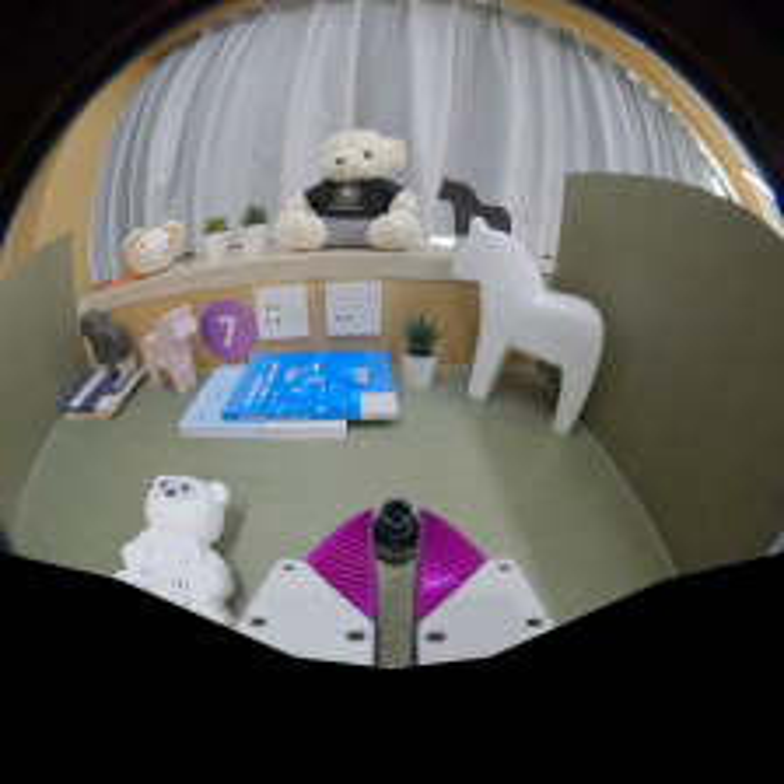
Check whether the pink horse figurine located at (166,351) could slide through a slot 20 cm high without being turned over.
yes
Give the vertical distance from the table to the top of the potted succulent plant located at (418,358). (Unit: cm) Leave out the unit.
10.3
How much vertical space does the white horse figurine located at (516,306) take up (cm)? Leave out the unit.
24.1
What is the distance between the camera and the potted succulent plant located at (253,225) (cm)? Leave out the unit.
46.5
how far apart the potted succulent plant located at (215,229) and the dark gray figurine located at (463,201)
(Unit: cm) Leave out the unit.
49.2
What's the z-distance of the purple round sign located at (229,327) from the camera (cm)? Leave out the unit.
46.8
